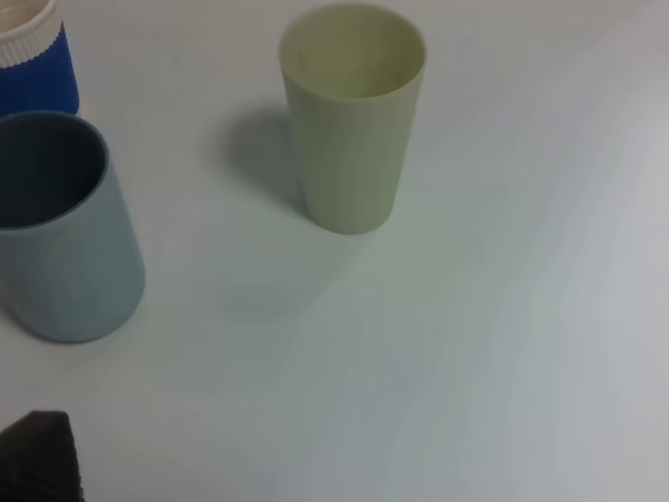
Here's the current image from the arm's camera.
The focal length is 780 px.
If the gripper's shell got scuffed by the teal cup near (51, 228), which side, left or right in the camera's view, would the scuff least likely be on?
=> right
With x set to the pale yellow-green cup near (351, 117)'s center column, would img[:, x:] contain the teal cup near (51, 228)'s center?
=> no
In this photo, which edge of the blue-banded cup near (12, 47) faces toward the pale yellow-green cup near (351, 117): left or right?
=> right
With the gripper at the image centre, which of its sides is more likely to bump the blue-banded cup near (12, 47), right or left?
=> left
